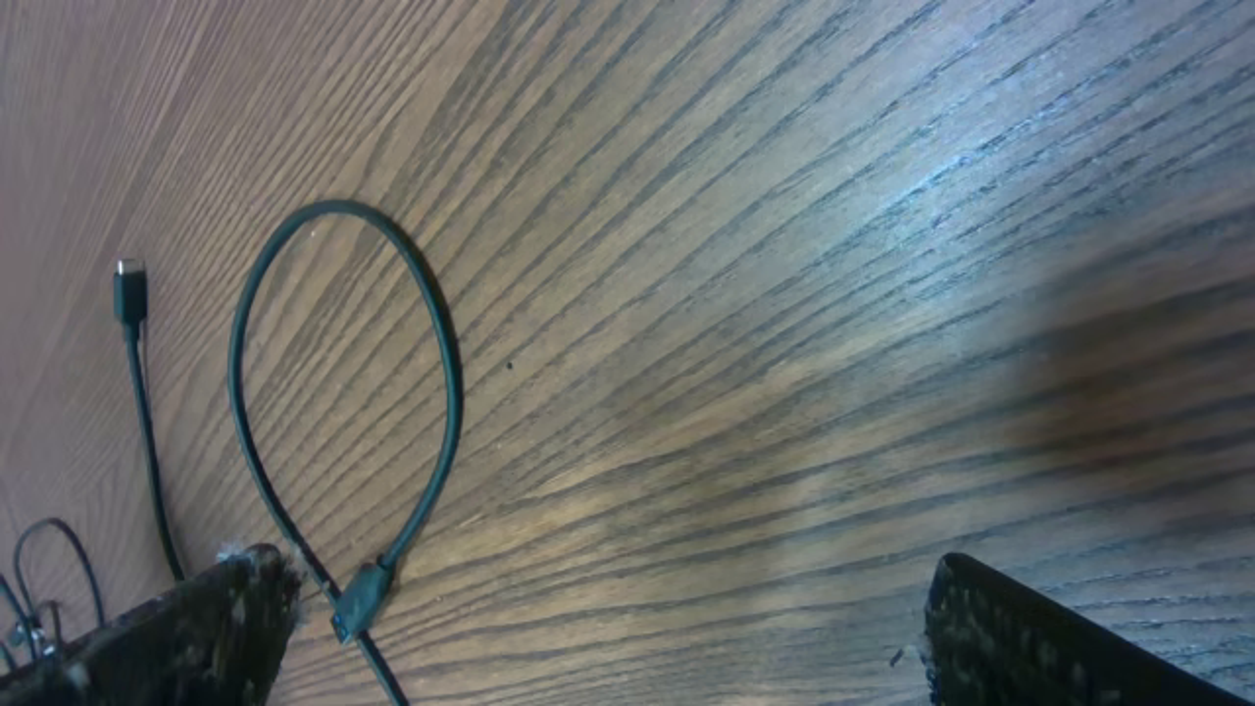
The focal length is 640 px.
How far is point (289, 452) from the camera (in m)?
0.254
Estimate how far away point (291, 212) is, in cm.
23.0
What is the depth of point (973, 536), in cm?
12.2
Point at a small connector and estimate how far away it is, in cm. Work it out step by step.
Location: (128, 277)
Endpoints: (130, 259), (130, 334)
Size in pixels = 334 - 259 = 75 px
Real size ~ 3.7 cm
Depth = focal length * real size / size in pixels = 640 * 3.7 / 75 = 31.6 cm
